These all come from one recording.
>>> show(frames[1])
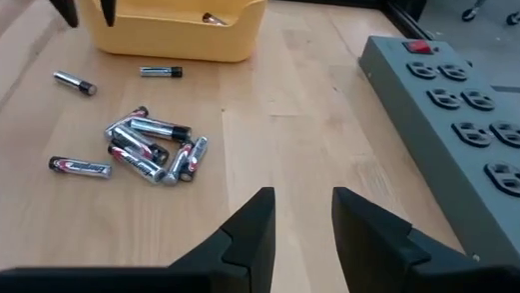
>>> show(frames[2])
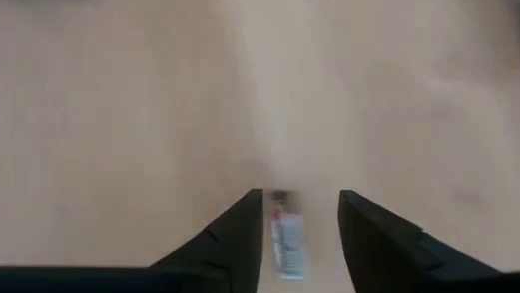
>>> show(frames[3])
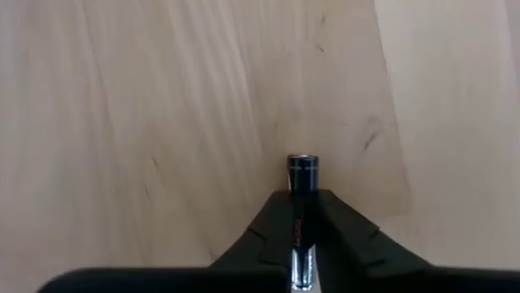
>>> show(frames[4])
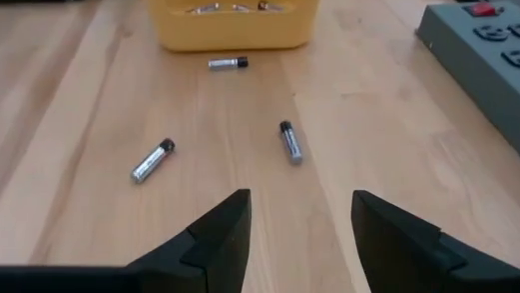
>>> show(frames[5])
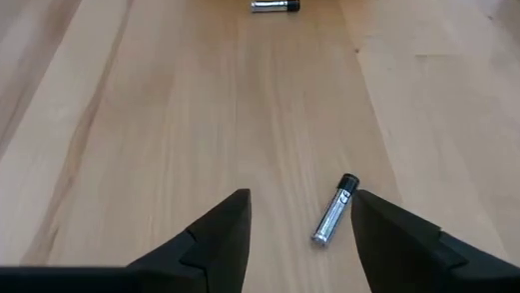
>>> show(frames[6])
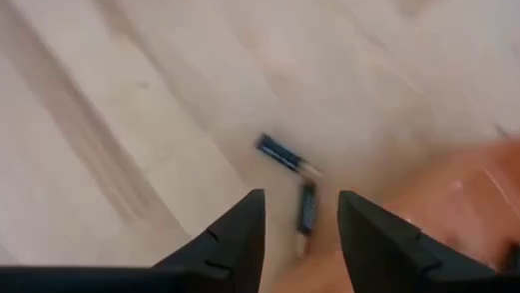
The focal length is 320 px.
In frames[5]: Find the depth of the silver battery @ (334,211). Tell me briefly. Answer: Roughly 17.0 cm from the viewpoint.
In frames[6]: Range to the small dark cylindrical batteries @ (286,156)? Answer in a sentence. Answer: It's roughly 19.6 cm from the lens.
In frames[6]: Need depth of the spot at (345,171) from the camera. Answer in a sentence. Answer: I'd say 20.0 cm.
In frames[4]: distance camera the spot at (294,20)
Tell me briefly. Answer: About 34.5 cm from the camera.
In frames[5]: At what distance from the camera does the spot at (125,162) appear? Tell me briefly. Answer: 19.5 cm.
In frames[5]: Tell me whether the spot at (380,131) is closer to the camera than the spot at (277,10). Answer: Yes
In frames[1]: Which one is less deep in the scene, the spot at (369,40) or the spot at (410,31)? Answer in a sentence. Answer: It's the spot at (369,40).
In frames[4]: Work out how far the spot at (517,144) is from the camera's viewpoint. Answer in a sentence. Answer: It's about 26.1 cm away.
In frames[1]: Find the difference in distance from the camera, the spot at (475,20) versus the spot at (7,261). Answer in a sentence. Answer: I'd say 282.1 cm.
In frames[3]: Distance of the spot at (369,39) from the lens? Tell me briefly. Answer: Maybe 9.3 cm.
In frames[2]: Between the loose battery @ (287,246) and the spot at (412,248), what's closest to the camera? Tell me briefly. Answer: The spot at (412,248), I think.
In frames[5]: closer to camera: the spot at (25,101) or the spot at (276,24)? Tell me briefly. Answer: Closer: the spot at (25,101)
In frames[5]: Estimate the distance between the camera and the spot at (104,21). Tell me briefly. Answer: Around 27.4 cm.
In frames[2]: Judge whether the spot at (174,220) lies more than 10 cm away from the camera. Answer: Yes
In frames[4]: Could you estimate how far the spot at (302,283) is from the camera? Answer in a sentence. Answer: It's roughly 19.3 cm from the lens.
